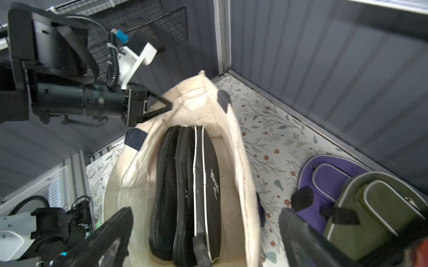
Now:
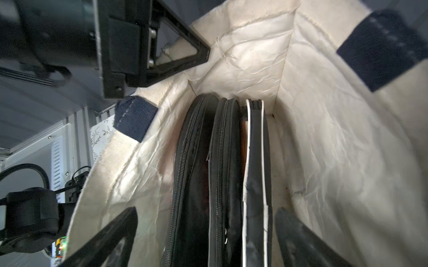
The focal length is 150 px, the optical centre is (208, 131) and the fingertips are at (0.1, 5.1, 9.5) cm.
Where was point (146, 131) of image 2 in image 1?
[141, 145]
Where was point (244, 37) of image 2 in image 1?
[187, 97]
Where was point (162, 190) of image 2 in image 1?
[149, 186]
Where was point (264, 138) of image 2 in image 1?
[205, 143]
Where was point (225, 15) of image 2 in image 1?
[176, 90]
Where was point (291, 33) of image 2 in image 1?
[207, 94]
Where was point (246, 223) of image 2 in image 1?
[195, 182]
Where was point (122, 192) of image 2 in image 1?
[128, 180]
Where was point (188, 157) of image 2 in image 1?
[164, 159]
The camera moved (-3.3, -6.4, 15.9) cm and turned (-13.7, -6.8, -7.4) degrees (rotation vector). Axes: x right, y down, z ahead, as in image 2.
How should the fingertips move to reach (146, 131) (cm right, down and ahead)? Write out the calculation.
In image 1: (141, 145)
Lens distortion: small, but non-square pixels can throw off triangulation
Depth: about 15.6 cm
Right of the camera = (x - centre x) * depth / focal length = (146 - 208) * 15.6 / 150 = -6.4 cm
Down from the camera = (y - centre y) * depth / focal length = (131 - 131) * 15.6 / 150 = 0.0 cm
Offset = (right, down, depth) - fingertips = (-6.4, 0.0, 15.6) - (0.1, 5.1, 9.5) = (-6.5, -5.1, 6.1) cm
Would the fingertips close on that exact spot? no
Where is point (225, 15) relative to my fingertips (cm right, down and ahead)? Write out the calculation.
In image 1: (176, 90)
Lens distortion: small
Without the rotation = (176, 90) rotated by (13.7, 6.8, 7.4) degrees = (200, 46)
Disparity in y = 46 - 15 = 31 px
Pixels from centre = 46 - 131 = -85 px
Depth = (focal length * move down - pixels from centre * move ahead) / disparity = (150 * (-6.4) - (-85) * 15.9) / 31 = (-960 - (-1351.5)) / 31 = 391.5 / 31 = 12.6 cm
Right of the camera: about 1.4 cm
Down from the camera: about -9.1 cm
Offset = (right, down, depth) - fingertips = (1.4, -9.1, 12.6) - (0.1, 5.1, 9.5) = (1.3, -14.2, 3.1) cm
Would the fingertips close on that exact spot? no
